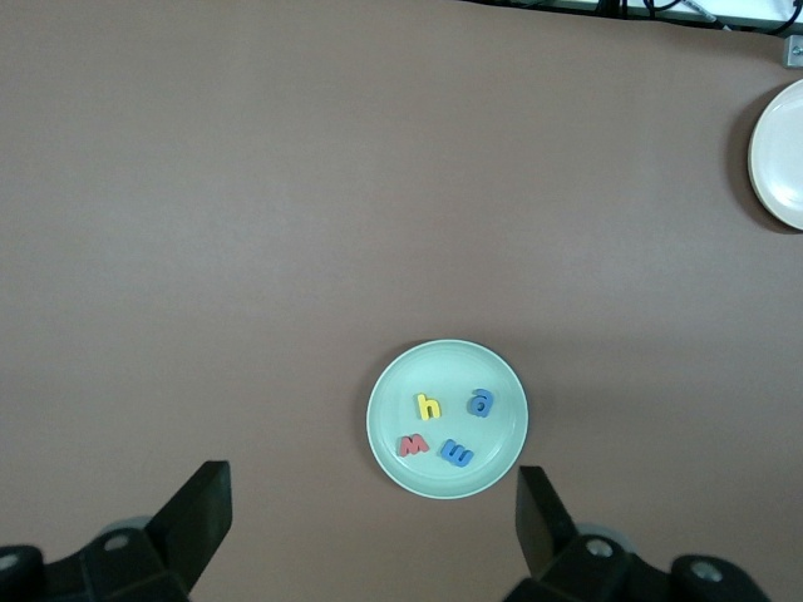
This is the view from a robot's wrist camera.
With the camera held level facing north, which way from centre lies the cream-white plate at 776,143, east or west?
east

Of left or right, which half of the picture contains the cream-white plate at 776,143?
right

